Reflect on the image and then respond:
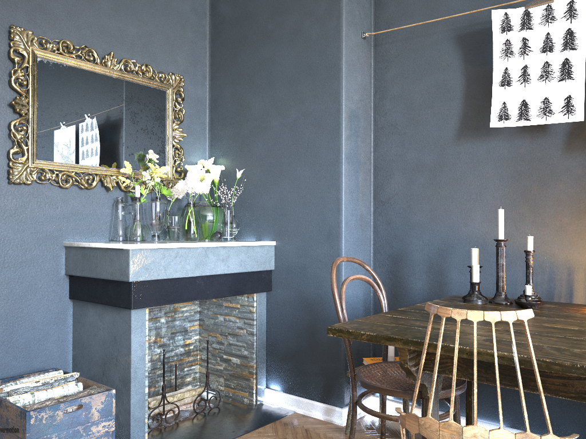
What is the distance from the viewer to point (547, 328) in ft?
5.30

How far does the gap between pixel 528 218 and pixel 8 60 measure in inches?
103

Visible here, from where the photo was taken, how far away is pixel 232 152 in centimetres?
329

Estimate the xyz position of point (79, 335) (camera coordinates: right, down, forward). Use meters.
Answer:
(-1.12, 0.57, 2.66)

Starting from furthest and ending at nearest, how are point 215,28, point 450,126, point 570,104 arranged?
point 215,28 > point 450,126 > point 570,104

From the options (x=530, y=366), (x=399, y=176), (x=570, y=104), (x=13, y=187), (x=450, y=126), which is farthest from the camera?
(x=399, y=176)

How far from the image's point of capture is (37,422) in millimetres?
1993

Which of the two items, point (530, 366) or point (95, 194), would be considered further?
point (95, 194)

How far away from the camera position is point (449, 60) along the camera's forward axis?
8.80 feet

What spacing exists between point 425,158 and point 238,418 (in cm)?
175

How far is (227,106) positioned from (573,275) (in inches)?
87.8

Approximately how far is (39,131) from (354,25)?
69.5 inches

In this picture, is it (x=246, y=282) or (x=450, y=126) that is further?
(x=246, y=282)

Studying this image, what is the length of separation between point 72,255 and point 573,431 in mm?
2553

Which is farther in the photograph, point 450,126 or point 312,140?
point 312,140

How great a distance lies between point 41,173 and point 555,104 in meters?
2.49

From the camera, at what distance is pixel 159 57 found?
124 inches

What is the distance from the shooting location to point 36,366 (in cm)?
256

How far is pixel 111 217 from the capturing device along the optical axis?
289 centimetres

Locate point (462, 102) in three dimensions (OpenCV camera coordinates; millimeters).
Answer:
(881, -653, 2635)

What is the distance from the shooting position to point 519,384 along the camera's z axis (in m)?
1.17

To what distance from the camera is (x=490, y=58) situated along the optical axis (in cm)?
255

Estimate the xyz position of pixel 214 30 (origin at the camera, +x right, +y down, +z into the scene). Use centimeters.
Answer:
(-53, -133, 342)
